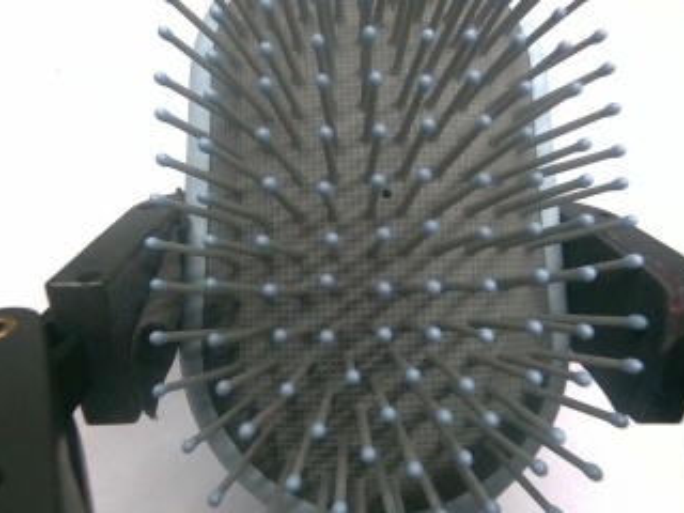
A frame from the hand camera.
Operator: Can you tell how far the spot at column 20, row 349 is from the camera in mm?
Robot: About 64 mm.
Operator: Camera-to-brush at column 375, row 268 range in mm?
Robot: About 100 mm.
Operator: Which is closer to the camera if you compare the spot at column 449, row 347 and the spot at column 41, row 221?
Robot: The spot at column 449, row 347.
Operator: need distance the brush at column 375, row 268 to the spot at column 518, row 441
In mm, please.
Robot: About 49 mm.
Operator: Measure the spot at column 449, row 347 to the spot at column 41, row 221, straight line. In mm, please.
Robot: About 171 mm.
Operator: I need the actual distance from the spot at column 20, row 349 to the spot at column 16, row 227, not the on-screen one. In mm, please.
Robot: About 143 mm.
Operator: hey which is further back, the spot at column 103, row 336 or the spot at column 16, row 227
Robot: The spot at column 16, row 227.
